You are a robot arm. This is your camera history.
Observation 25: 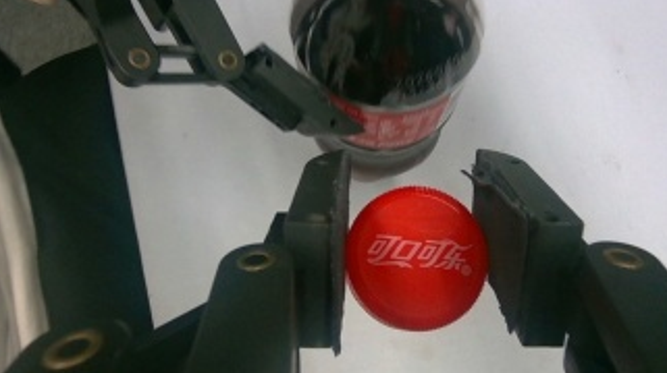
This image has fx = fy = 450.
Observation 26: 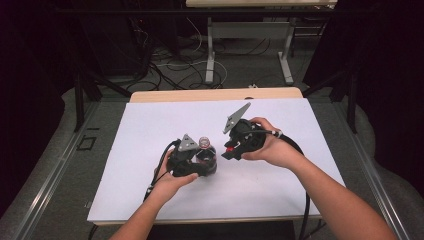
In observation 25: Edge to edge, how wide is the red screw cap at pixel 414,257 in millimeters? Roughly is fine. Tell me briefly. roughly 25 millimeters
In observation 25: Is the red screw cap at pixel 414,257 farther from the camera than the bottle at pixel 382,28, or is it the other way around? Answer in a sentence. That would be the bottle.
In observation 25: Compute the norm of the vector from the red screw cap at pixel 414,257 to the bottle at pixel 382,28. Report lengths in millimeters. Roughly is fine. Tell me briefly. About 65 millimeters.
